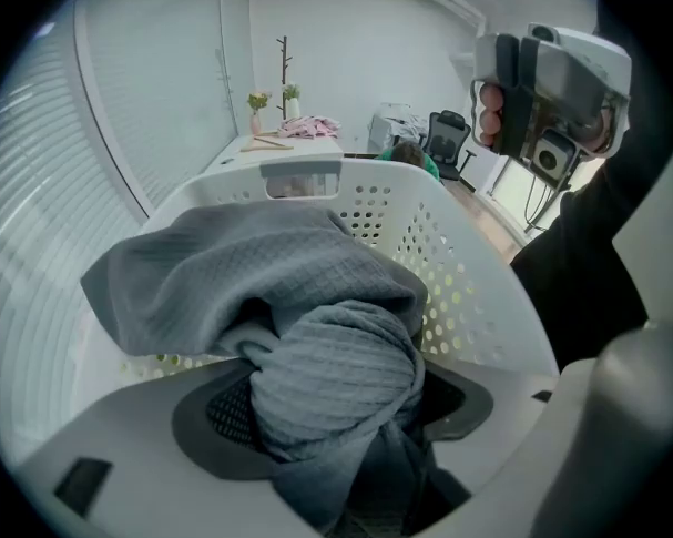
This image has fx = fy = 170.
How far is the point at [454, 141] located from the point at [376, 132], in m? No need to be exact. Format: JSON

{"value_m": 1.19}

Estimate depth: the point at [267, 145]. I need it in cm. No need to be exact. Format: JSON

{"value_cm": 69}

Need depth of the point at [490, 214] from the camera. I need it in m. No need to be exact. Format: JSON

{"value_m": 2.00}

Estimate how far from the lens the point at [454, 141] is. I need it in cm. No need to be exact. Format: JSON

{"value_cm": 152}

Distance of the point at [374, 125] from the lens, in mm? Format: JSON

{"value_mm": 2146}

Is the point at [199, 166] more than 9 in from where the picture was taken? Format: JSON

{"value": true}

